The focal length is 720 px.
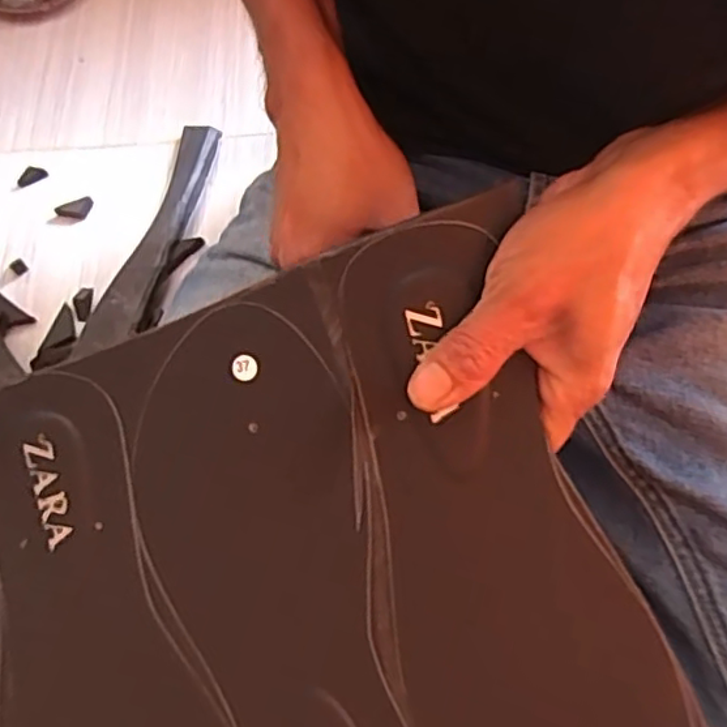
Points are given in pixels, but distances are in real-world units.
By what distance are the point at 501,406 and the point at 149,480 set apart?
0.149m

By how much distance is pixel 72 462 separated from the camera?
1.049ft

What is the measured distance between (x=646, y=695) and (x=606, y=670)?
16mm

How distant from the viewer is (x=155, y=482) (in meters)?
0.311

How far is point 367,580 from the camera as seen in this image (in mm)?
294

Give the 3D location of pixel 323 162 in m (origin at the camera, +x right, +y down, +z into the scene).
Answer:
(-0.018, -0.094, 0.325)

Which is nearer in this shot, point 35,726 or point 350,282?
point 350,282

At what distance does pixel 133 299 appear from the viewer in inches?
21.19

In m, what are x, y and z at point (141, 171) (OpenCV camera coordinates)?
(-0.184, -0.163, 0.595)

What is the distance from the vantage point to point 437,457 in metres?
0.284

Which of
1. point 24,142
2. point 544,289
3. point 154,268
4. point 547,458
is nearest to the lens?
point 544,289

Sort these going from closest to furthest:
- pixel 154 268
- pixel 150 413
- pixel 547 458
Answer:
pixel 547 458 < pixel 150 413 < pixel 154 268

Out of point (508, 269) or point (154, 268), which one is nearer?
point (508, 269)

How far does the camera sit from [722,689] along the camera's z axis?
29.1 centimetres

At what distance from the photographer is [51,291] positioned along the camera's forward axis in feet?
1.857

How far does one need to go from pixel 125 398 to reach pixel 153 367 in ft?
0.059

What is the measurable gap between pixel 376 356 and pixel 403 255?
1.62 inches

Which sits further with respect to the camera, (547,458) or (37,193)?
(37,193)

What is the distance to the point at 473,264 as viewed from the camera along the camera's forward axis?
0.897 ft

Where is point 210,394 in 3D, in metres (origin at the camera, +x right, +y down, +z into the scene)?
(-0.062, 0.011, 0.303)

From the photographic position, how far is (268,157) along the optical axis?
0.604 m

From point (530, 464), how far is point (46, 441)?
0.203 metres

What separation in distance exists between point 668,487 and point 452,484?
116mm
